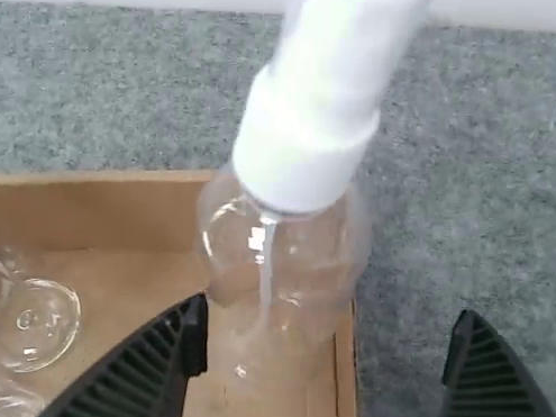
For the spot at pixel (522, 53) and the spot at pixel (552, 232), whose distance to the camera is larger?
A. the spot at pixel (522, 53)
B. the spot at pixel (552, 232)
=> A
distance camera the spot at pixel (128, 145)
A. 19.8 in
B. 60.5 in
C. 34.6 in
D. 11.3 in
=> D
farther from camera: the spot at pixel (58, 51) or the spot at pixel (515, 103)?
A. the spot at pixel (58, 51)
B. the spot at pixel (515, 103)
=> A
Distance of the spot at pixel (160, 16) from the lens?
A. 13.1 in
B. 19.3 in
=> A
